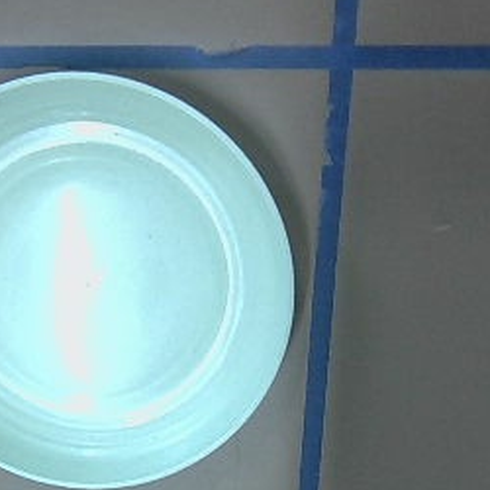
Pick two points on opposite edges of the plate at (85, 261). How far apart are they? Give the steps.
Physical size: about 19.5 cm
Opposite edges: (84, 73), (84, 487)
Size in pixels = 487 - 73 = 414 px
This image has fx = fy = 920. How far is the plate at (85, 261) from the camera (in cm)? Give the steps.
Distance from the camera = focal length * physical size / size in pixels = 920 * 19.5 / 414 = 43.3 cm
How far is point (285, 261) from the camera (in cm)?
41.1
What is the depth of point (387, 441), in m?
0.453
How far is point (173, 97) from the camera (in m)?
0.388
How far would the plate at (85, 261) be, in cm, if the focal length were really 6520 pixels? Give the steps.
Distance from the camera = focal length * physical size / size in pixels = 6520 * 19.5 / 414 = 307.1 cm
